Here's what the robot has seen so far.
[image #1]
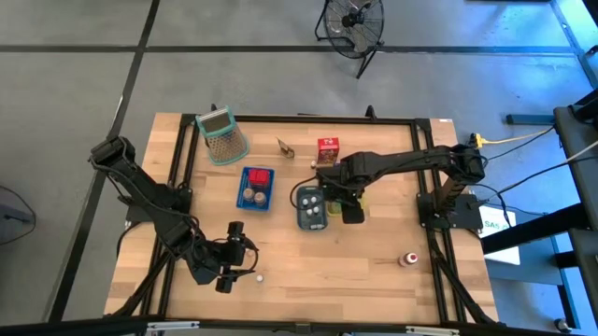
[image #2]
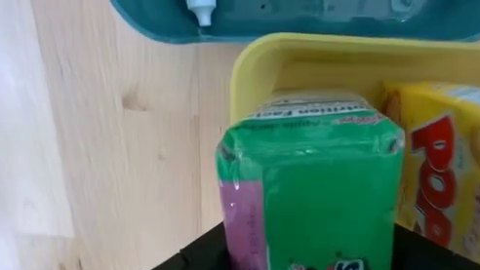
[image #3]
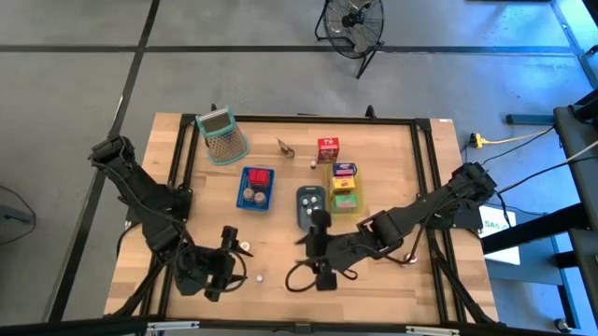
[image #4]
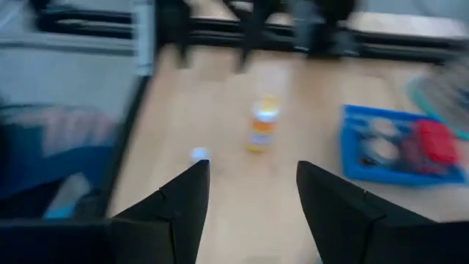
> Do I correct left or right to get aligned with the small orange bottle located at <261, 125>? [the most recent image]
It's right for the small orange bottle located at <261, 125>.
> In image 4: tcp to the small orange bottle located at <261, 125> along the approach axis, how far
21.2 cm more.
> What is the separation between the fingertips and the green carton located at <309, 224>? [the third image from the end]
3.9 cm in a straight line.
